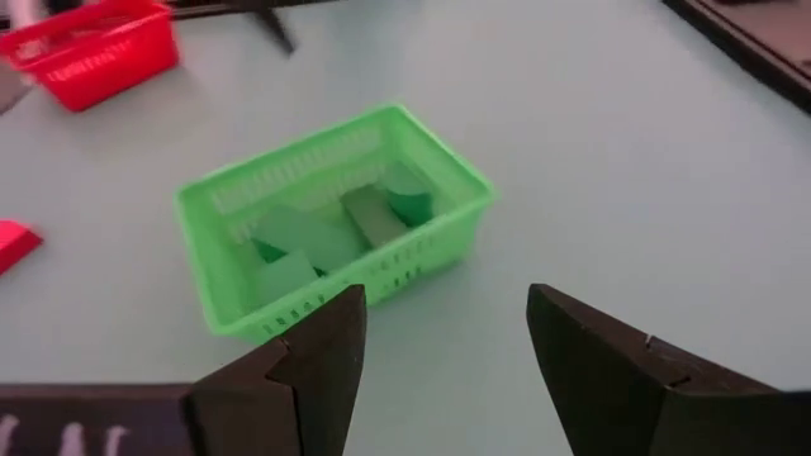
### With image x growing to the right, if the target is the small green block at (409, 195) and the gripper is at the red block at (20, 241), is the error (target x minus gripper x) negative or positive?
positive

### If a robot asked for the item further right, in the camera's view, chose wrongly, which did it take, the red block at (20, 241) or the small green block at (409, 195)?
the red block

